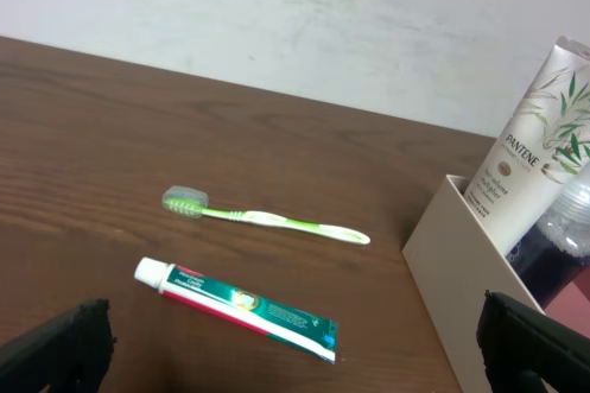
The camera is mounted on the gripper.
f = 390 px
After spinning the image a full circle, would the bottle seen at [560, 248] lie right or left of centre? right
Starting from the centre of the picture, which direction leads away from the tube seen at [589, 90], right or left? left
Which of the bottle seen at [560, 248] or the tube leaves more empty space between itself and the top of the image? the bottle
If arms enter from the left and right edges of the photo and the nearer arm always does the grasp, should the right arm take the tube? yes
